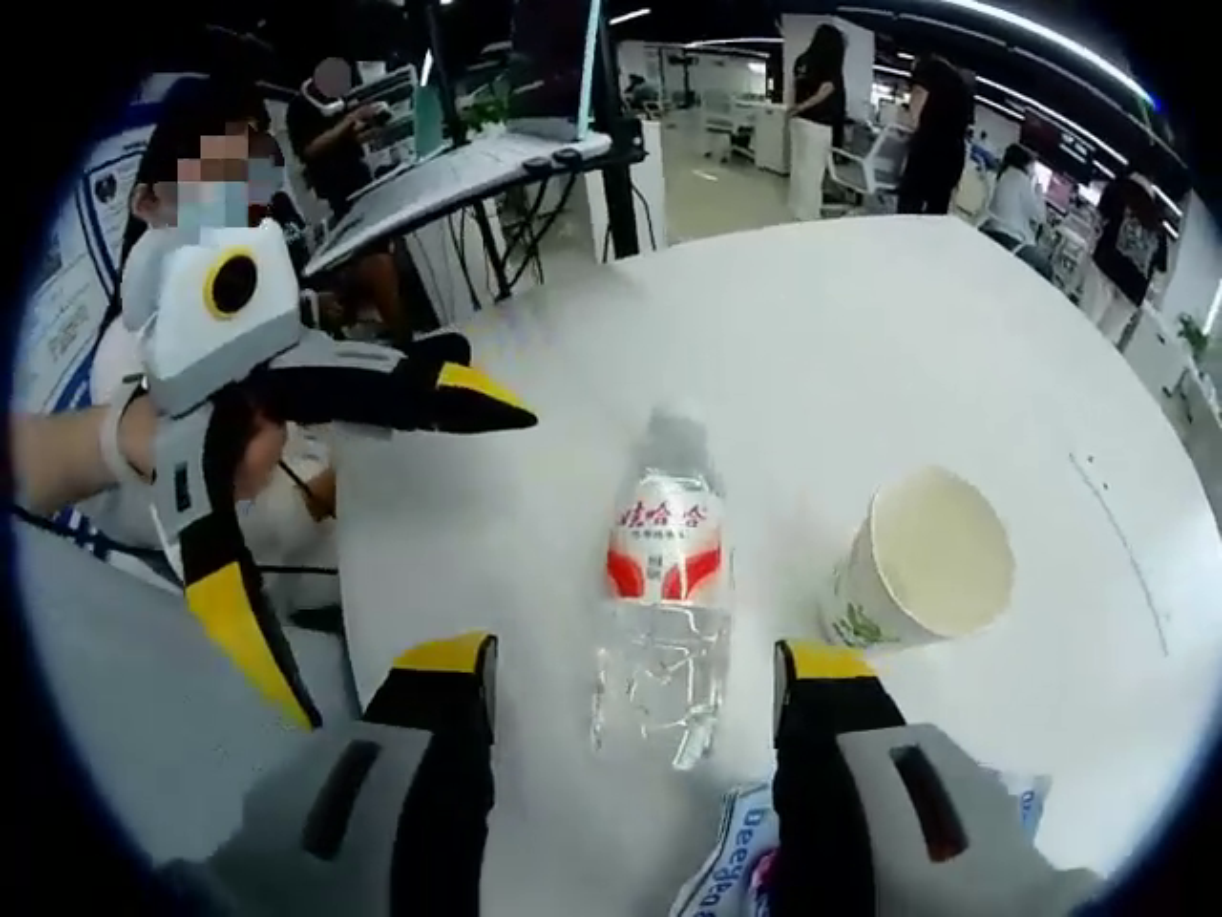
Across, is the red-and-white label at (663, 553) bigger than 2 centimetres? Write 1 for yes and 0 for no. 1
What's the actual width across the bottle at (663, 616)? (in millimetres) 46
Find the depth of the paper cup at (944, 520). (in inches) 4.9
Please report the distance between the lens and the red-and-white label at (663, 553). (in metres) 0.148
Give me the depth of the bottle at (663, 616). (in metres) 0.135
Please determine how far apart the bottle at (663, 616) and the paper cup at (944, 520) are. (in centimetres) 12.0
